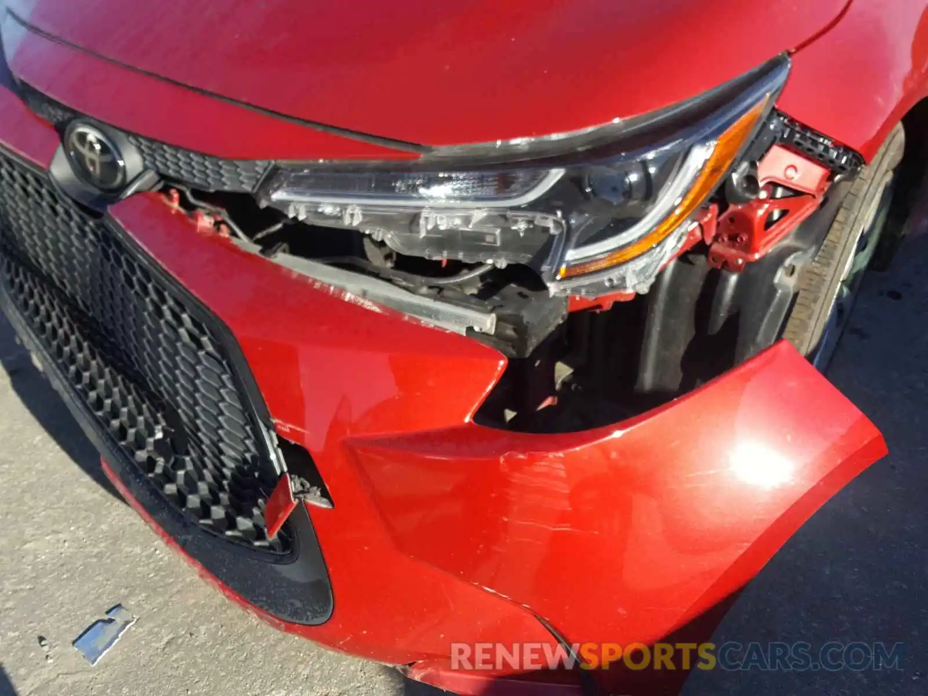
What is the true length of the amber turn signal lens located at (688, 202), not its size in pixels in m? A rough figure will do. Tell me briefly. Answer: The length of the amber turn signal lens located at (688, 202) is about 0.4 metres.
